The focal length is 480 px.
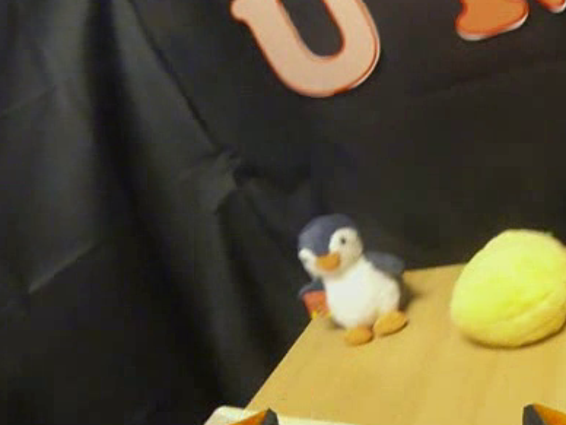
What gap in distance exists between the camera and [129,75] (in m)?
1.081

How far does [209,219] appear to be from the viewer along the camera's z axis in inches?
45.52

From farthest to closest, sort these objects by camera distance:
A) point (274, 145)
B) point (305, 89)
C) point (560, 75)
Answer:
1. point (274, 145)
2. point (305, 89)
3. point (560, 75)

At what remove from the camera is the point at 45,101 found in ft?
3.148

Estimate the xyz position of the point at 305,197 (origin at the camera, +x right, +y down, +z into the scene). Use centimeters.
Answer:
(5.2, -4.0, 113.4)

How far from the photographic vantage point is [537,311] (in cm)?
48.9

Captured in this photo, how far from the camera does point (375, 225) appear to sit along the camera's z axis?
1.012m

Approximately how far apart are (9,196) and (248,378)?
2.601 ft

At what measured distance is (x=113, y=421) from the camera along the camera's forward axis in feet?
2.976

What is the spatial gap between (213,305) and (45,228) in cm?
48.0

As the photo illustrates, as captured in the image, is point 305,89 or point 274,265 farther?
point 274,265

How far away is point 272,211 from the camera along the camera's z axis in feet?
3.873

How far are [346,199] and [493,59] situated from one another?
47.9 cm

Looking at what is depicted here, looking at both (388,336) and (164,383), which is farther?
(164,383)

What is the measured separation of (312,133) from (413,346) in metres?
0.562

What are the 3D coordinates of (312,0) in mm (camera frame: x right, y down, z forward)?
(36, -448, 810)

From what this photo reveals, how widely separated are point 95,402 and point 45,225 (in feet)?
1.401

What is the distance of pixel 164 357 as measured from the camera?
41.18 inches

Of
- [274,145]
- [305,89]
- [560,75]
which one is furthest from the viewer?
[274,145]

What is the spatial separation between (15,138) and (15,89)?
127 millimetres

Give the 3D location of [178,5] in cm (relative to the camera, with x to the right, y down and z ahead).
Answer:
(-27.3, -55.2, 102.5)

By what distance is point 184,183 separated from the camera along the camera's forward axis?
1.139 metres

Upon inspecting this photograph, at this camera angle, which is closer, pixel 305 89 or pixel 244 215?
pixel 305 89
